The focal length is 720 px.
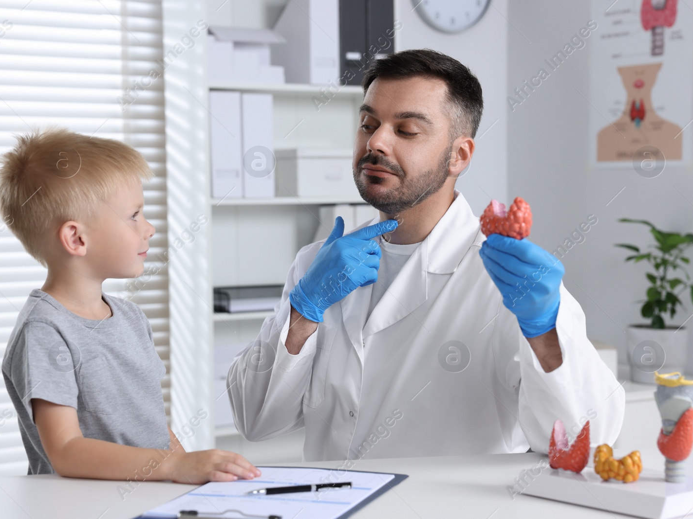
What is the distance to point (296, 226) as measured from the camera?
2818mm

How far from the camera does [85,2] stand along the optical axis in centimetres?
248

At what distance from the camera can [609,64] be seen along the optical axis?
2.63 m

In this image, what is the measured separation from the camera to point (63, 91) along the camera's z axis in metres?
2.47

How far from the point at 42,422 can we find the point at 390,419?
66 cm

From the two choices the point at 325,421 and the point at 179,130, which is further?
the point at 179,130

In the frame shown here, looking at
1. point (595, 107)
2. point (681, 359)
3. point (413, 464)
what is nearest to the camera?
point (413, 464)

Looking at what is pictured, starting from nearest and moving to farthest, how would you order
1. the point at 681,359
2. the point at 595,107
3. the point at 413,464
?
the point at 413,464
the point at 681,359
the point at 595,107

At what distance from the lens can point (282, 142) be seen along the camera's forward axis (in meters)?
2.76

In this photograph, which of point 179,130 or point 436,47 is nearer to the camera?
point 179,130

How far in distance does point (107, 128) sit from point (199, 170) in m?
0.39

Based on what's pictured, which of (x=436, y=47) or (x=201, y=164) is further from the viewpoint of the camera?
(x=436, y=47)

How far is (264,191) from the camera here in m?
2.51

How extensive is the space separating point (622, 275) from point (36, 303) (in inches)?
83.6

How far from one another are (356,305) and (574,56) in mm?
1774

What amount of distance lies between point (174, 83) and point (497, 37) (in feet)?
4.82

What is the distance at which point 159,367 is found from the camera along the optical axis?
1.23 m

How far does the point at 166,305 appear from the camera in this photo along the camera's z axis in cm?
262

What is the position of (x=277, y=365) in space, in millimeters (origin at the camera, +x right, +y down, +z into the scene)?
(-135, 207, 1406)

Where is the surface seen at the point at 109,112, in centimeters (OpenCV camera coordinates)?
(-83, -51, 253)

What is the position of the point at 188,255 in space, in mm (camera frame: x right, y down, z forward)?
(-545, -15, 2502)

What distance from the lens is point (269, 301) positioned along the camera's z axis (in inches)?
99.8

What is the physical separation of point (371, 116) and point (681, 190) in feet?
4.55
